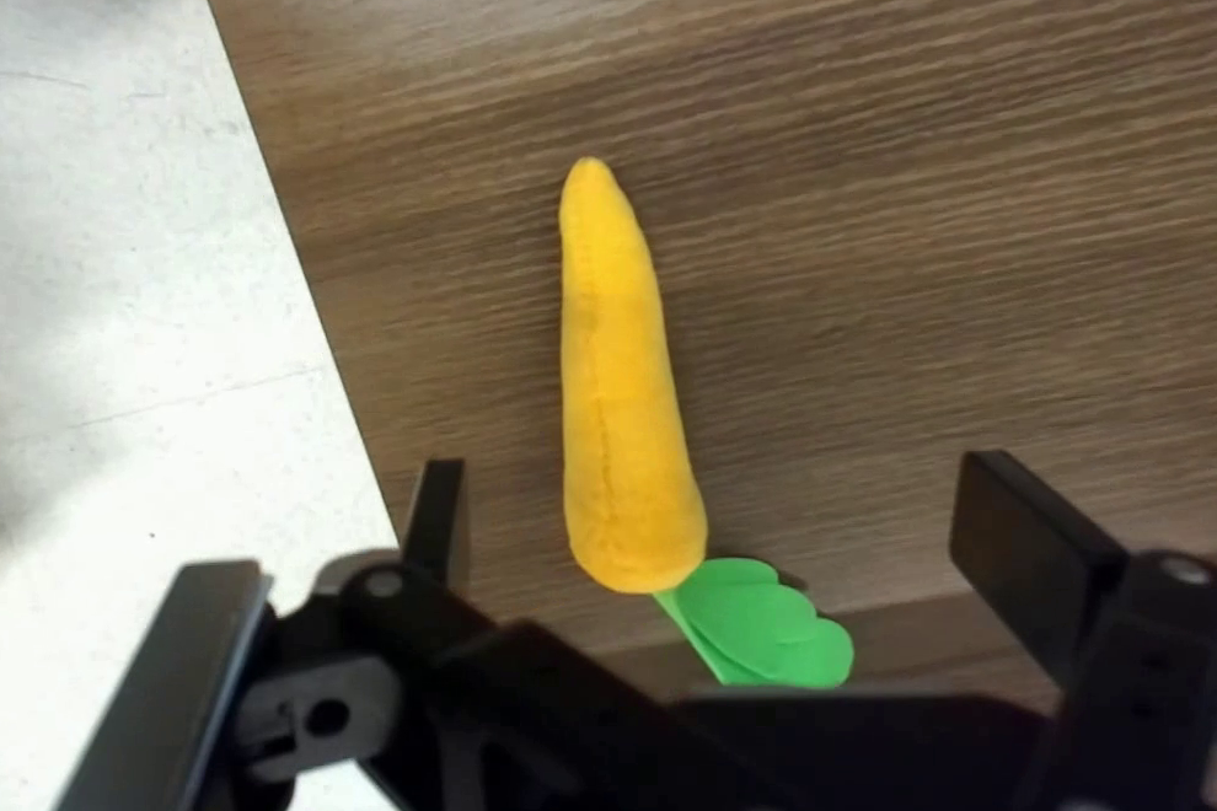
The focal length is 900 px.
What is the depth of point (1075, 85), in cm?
22.1
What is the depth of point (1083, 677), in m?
0.089
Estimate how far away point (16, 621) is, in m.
1.200
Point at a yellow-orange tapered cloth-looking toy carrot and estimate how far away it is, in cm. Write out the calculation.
Position in the image: (633, 497)
Edge pixels: (565, 182), (650, 593)
Span in the image = √((650 − 565)² + (593 − 182)²) = 420 px
Actual span ≈ 10.4 cm
Distance = focal length × actual span ÷ span in the image = 900 × 10.4 ÷ 420 = 22.3 cm
